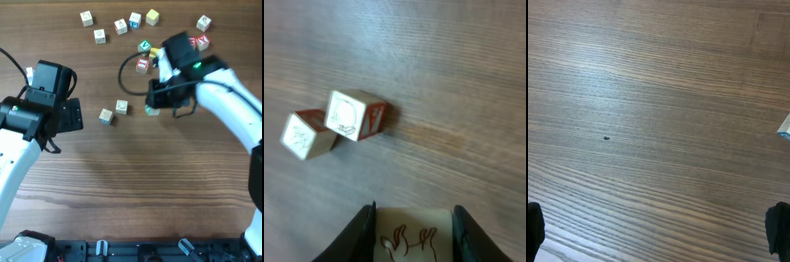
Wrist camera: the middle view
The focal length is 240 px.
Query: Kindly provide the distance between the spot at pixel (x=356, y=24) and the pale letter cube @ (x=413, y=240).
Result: 16.6 centimeters.
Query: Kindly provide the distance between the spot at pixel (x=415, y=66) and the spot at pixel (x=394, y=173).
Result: 8.9 centimeters.
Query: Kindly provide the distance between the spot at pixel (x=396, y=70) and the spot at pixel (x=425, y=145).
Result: 6.1 centimeters.
